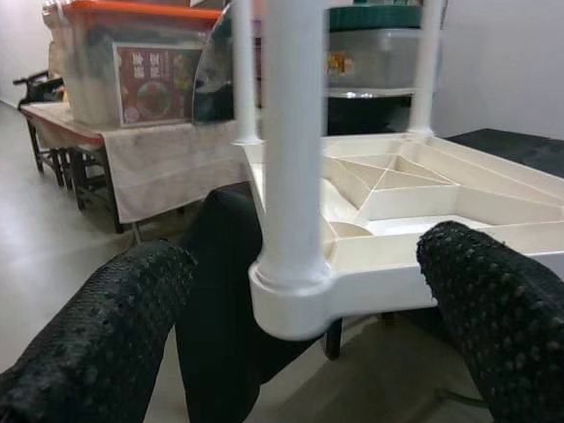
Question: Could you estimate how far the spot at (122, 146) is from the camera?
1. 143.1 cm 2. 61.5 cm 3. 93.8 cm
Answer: 3

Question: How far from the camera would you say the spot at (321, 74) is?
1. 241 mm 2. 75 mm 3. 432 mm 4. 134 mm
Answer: 1

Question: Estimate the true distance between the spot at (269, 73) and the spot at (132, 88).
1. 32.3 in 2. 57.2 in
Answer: 1

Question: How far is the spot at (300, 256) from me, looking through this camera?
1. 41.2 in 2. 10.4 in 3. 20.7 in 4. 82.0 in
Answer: 2

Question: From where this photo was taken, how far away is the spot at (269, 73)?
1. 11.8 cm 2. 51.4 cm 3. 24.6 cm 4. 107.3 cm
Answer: 3

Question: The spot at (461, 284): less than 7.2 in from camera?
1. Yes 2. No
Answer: 1

